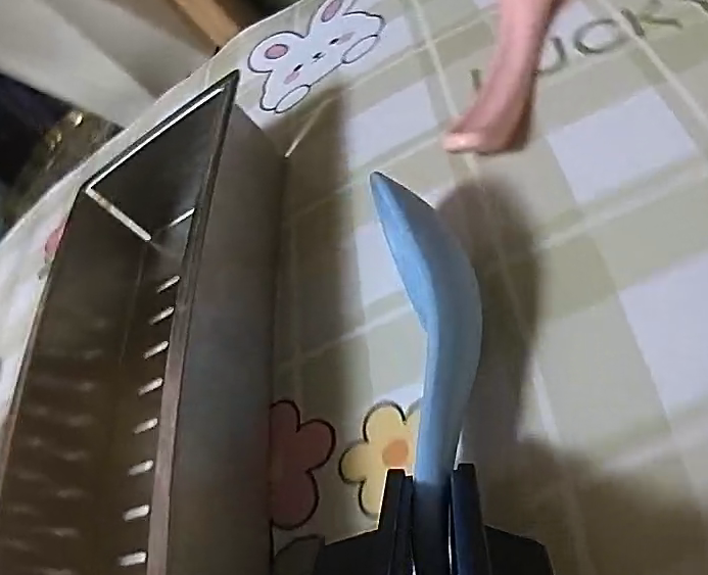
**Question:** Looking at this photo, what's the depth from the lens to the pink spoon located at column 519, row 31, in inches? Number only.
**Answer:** 8.1

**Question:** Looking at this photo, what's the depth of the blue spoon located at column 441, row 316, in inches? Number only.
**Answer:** 5.1

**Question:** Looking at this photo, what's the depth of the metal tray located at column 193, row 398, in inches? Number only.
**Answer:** 5.7

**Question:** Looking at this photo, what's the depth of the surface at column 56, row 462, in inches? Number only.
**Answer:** 7.7

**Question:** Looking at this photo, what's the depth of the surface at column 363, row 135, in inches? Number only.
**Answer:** 9.0

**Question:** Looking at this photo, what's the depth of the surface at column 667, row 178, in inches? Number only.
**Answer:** 5.6

